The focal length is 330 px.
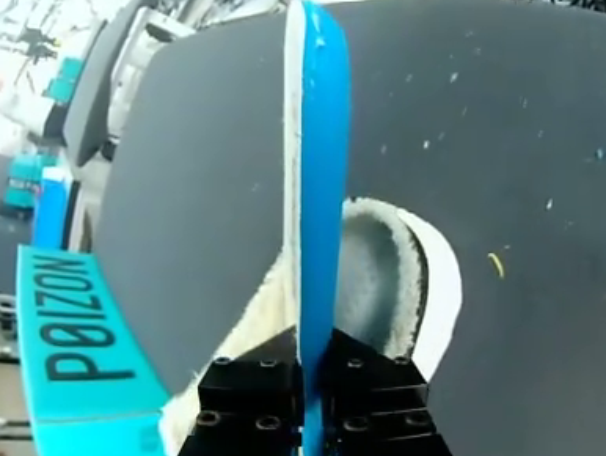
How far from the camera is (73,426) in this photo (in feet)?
0.675

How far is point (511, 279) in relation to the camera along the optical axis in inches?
5.06

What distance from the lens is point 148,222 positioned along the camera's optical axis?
14.79 inches

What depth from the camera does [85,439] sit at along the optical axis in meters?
0.217

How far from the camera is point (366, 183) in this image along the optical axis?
186 mm

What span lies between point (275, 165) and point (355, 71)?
88mm

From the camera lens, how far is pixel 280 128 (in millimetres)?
240

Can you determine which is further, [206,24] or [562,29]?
[206,24]

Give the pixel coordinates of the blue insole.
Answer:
(321, 173)

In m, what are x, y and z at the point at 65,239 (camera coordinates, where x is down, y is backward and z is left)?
(0.059, -1.074, 0.946)

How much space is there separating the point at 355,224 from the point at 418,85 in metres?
0.099

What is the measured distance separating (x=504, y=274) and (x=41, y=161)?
207.8 cm

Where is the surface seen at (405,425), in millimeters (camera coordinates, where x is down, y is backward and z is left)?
(48, -67, -24)

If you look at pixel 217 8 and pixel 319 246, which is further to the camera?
pixel 217 8

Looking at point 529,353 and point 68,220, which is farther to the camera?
point 68,220

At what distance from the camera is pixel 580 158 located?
11.0 centimetres

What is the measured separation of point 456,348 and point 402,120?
12.5cm

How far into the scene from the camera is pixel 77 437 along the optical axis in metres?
0.210
